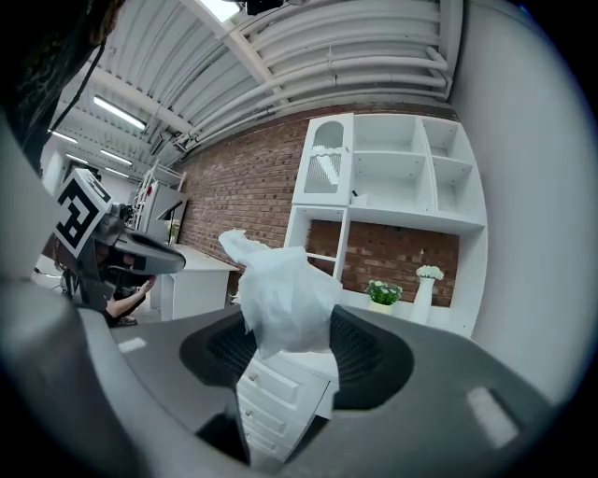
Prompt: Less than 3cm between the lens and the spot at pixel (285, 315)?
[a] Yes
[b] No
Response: b

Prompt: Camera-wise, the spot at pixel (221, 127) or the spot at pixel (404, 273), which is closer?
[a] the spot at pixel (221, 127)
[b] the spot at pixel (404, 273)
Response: b

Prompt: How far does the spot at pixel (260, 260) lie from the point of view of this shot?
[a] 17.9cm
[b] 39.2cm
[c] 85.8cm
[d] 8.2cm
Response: d

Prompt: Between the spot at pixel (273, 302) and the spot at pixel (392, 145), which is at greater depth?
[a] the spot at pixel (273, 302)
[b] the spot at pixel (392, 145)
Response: b

